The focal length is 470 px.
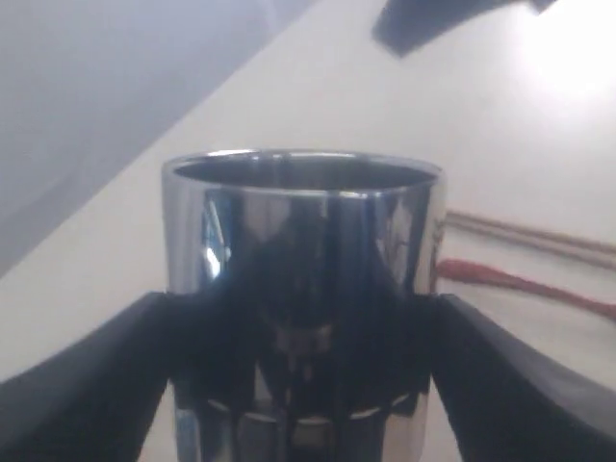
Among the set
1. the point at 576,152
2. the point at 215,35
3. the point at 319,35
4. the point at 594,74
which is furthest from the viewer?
the point at 215,35

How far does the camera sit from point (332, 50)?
0.68m

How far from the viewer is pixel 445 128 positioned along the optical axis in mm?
483

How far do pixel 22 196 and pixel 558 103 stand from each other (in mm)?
762

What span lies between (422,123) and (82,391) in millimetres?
468

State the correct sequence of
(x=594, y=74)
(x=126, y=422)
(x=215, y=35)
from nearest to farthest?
(x=126, y=422)
(x=594, y=74)
(x=215, y=35)

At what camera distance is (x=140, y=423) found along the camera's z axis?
99 millimetres

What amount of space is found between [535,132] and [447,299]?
38.7 cm

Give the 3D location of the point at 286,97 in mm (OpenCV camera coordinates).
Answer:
(-26, -146, 616)

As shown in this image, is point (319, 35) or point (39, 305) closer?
point (39, 305)

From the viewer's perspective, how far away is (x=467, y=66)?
551 millimetres

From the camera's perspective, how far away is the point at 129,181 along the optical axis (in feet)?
1.87

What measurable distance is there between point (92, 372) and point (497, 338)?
0.07 meters

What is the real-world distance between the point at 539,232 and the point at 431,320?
283mm

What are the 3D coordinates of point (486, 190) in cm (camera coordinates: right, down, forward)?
(15.4, -1.7, 40.7)

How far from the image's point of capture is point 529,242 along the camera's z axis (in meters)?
0.36

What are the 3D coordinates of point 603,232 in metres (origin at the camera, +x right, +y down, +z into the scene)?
(0.215, 0.016, 0.346)

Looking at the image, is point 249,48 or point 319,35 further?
point 249,48

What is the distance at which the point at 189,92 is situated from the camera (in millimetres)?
930

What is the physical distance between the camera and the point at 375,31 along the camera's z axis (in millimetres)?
681

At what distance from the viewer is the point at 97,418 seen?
0.260 feet

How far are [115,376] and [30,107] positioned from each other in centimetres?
77.5
